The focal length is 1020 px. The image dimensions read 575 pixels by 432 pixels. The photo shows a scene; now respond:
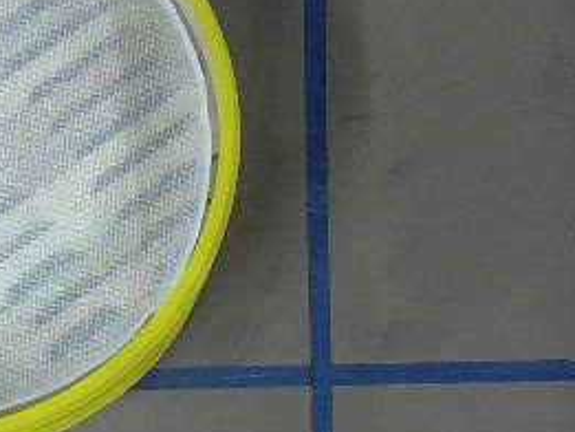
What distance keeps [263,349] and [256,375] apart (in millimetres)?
13

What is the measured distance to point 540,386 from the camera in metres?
0.476

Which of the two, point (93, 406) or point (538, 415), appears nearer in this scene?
point (93, 406)

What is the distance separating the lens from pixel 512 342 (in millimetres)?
476

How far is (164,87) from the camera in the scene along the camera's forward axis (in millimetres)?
392

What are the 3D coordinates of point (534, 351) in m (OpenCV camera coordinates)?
(0.116, 0.064, 0.476)

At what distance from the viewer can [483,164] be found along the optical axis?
479 mm

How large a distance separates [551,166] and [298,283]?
13.1cm

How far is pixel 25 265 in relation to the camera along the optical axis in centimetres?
39.3

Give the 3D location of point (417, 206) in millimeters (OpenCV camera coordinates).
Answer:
(61, -4, 476)

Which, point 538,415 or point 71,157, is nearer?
point 71,157

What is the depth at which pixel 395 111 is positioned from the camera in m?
0.477

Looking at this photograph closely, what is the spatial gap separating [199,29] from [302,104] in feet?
0.375

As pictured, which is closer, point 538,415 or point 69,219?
point 69,219

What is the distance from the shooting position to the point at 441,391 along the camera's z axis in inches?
18.62

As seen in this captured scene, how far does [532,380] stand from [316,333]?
104mm

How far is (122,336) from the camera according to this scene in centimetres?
38.6

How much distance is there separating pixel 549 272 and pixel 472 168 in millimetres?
61

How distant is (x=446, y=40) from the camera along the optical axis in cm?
48.0

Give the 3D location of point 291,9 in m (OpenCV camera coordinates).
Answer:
(0.002, -0.095, 0.477)

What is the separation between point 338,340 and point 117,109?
15.4cm
